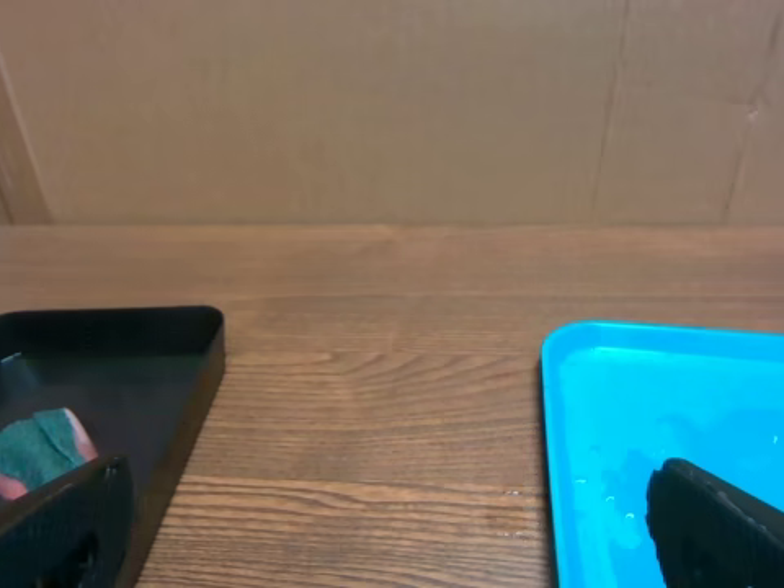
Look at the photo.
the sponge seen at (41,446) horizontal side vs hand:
left
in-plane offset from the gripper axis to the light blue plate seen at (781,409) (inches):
right by 9.7, then down by 5.5
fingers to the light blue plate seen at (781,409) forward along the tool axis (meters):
0.199
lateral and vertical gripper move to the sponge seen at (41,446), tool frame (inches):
left by 7.5, then down by 5.0
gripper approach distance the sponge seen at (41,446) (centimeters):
14.9
